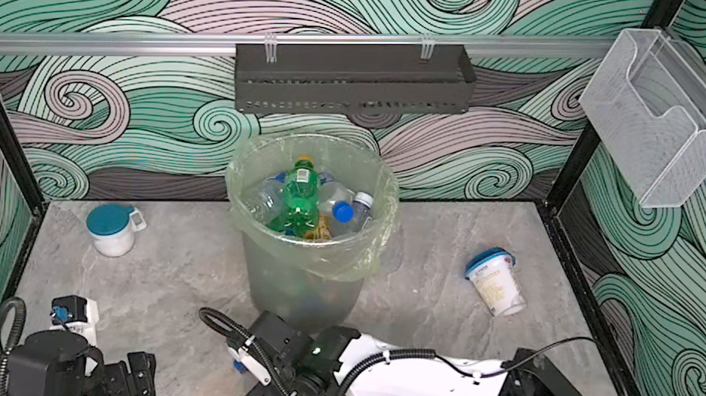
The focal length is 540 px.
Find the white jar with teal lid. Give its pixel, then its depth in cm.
(112, 227), 108.4 cm
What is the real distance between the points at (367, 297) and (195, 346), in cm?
34.6
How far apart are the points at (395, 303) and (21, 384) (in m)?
0.75
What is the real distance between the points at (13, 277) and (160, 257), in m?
0.32
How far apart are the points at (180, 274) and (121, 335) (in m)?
0.17
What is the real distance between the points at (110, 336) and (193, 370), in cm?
17.7
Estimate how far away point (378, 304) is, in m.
1.06
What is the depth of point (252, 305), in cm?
105.7
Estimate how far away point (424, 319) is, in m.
1.04
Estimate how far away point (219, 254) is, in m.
1.15
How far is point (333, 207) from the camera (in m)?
0.88
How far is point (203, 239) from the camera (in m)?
1.17
